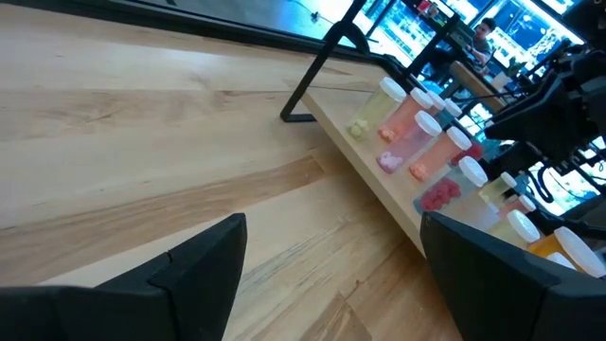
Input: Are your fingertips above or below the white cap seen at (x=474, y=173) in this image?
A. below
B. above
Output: A
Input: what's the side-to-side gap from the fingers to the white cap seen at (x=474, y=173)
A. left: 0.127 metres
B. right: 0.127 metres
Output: B
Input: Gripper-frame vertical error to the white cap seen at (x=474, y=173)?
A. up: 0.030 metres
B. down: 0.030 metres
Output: B
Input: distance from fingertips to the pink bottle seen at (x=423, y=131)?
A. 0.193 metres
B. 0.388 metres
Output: A
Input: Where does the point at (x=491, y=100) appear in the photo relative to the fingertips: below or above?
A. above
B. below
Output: A
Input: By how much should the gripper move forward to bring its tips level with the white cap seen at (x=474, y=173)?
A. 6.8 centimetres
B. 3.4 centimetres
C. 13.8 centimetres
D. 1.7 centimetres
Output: C
